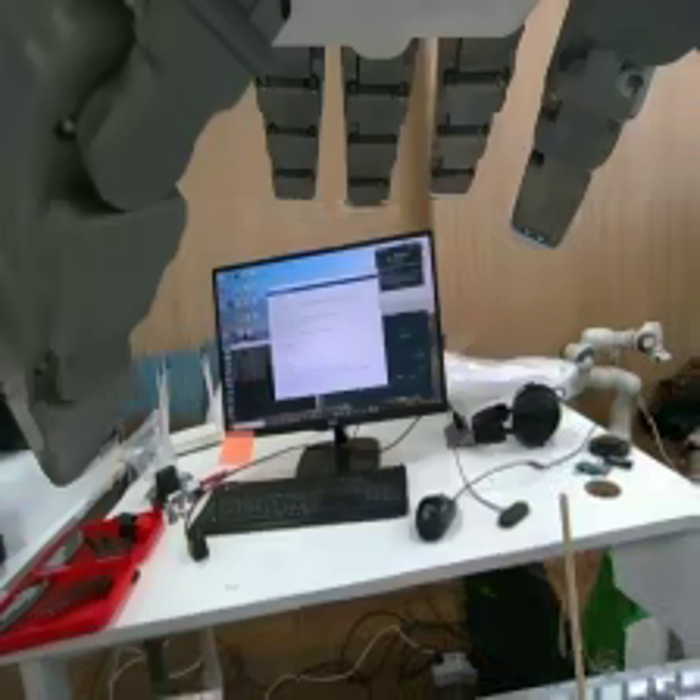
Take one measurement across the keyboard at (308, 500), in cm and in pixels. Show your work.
True size ≈ 42.9 cm
Opposite edges: (202, 511), (405, 491)
Size in the image = √((405 − 202)² + (511 − 491)²) = 204 px
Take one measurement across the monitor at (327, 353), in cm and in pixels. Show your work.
True size ≈ 53.1 cm
Opposite edges: (223, 363), (441, 344)
Size in the image = √((441 − 223)² + (363 − 344)²) = 219 px
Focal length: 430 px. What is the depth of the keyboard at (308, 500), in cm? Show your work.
Depth = focal length × true size / size in the image = 430 × 42.9 / 204 = 90.4 cm
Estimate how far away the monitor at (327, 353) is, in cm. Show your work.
Depth = focal length × true size / size in the image = 430 × 53.1 / 219 = 104.3 cm
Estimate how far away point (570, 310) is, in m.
2.67
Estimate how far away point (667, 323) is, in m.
2.75
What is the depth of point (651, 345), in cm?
243.7
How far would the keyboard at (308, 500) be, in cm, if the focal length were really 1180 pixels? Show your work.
Depth = focal length × true size / size in the image = 1180 × 42.9 / 204 = 248.1 cm
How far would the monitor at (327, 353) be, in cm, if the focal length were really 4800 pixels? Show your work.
Depth = focal length × true size / size in the image = 4800 × 53.1 / 219 = 1163.8 cm
